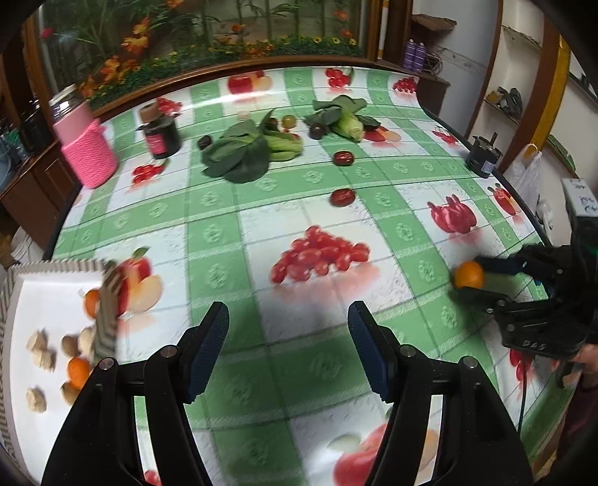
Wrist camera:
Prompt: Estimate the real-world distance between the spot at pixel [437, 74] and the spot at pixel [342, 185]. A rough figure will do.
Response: 162 centimeters

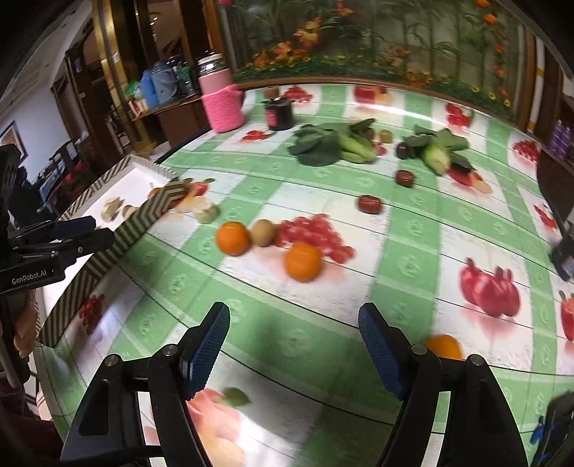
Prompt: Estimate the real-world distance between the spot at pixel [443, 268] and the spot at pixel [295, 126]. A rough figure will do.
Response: 37 centimeters

